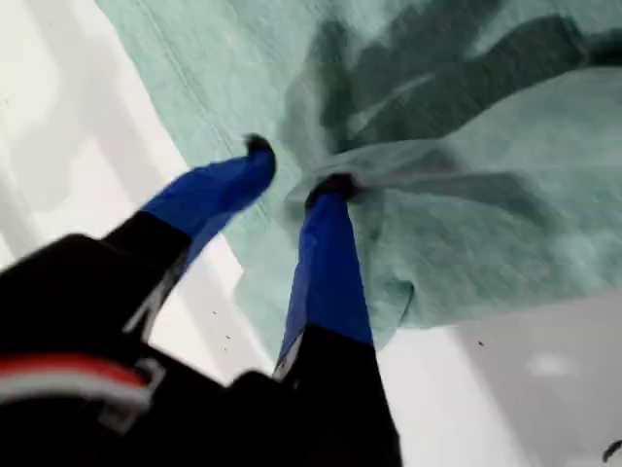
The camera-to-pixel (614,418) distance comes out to 6.6 inches.
